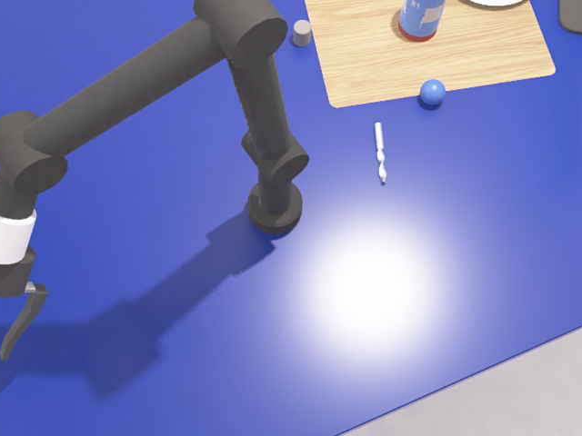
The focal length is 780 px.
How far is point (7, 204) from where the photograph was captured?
821mm

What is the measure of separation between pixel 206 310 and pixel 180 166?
0.231 metres

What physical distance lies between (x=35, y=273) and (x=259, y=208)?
332mm

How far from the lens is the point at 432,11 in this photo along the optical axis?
1213mm

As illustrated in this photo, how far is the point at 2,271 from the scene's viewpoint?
0.865 m

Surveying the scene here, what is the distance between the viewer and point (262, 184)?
104.3cm

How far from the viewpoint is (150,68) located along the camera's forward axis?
72.6cm

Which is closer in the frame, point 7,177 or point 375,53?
point 7,177

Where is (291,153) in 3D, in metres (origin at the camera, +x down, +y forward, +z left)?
(-0.079, 0.956, -0.001)

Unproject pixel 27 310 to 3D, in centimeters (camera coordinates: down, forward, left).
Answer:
(11.2, 94.7, 31.9)

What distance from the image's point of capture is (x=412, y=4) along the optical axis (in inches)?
47.74

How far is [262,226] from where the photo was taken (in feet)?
3.686

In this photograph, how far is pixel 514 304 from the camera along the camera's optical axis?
1.108 meters

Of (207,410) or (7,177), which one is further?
(207,410)

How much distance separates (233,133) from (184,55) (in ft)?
1.628

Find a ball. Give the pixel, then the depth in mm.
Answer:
(432,92), 1204 mm

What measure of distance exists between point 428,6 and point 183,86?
40.2 centimetres

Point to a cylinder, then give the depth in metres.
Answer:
(302, 33), 1.244 metres
